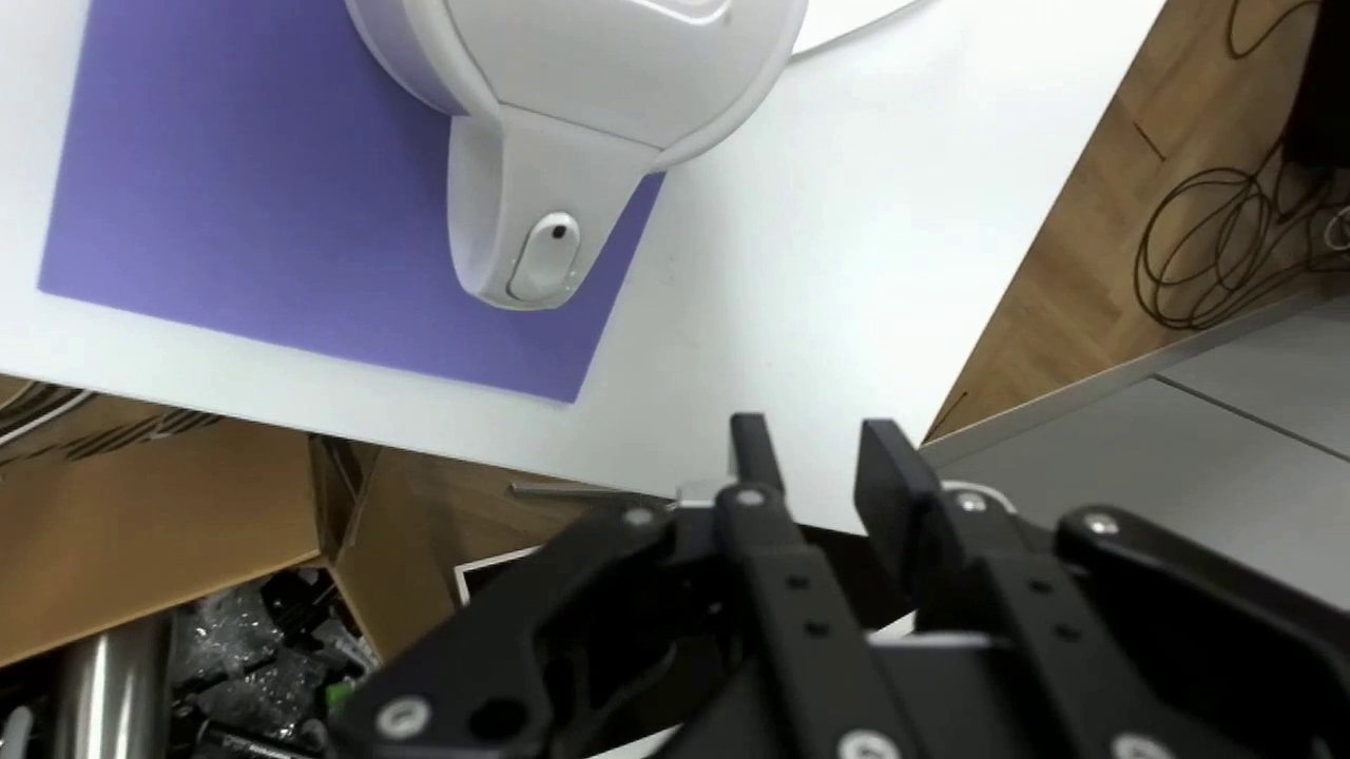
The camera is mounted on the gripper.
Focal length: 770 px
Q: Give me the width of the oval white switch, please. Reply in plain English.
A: I'd put it at 0.016 metres.
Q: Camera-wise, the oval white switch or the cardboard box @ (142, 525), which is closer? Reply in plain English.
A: The oval white switch is in front.
